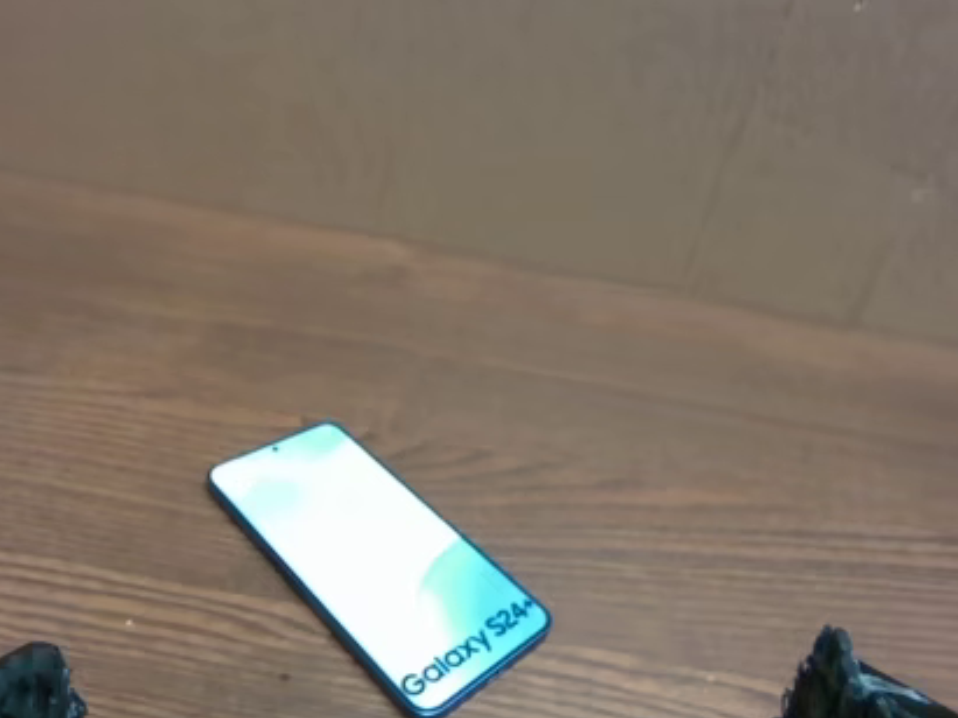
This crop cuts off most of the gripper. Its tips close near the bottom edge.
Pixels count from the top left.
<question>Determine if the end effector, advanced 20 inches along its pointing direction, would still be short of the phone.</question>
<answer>No.</answer>
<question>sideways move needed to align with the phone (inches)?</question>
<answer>Left: 0.3 inches.</answer>
